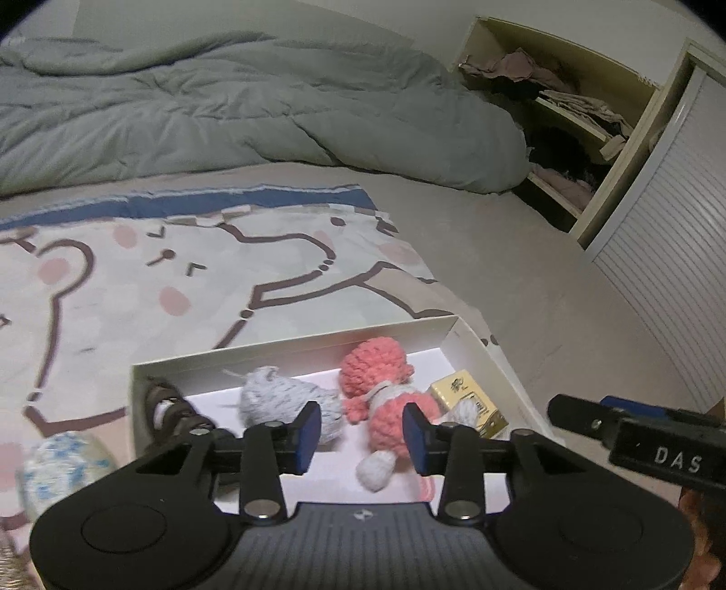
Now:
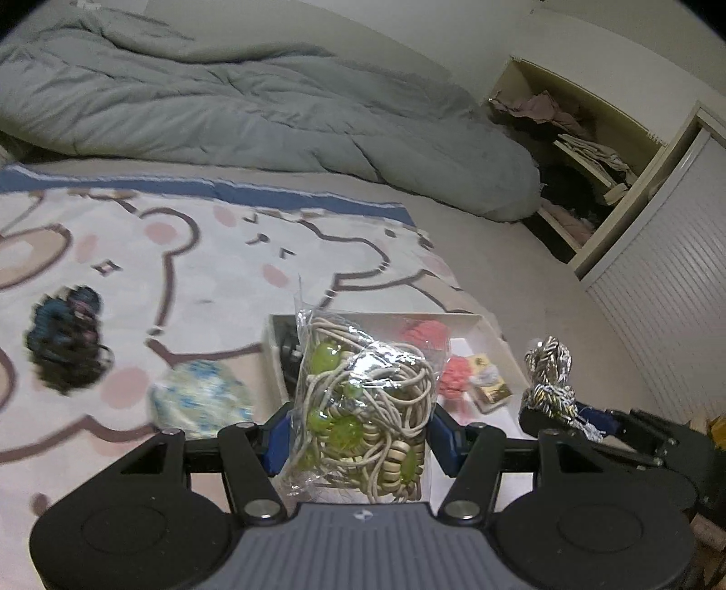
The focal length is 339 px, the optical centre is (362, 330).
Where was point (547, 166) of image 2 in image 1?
[532, 128]
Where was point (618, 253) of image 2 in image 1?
[623, 215]
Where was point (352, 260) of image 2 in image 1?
[281, 263]
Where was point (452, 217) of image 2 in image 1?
[426, 194]
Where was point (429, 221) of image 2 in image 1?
[395, 201]
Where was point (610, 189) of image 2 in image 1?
[606, 142]
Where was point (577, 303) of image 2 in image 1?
[584, 278]
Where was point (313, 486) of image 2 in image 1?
out of view
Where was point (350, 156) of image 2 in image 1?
[292, 140]
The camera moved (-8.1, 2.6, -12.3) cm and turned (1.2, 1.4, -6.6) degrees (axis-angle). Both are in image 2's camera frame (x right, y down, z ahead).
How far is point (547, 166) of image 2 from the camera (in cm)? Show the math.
In image 1: (532, 128)
Lens distortion: too large to triangulate
Depth by eye ≈ 117.8 cm
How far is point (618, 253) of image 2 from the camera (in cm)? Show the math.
In image 1: (623, 215)
Lens distortion: too large to triangulate
Depth by eye ≈ 86.6 cm
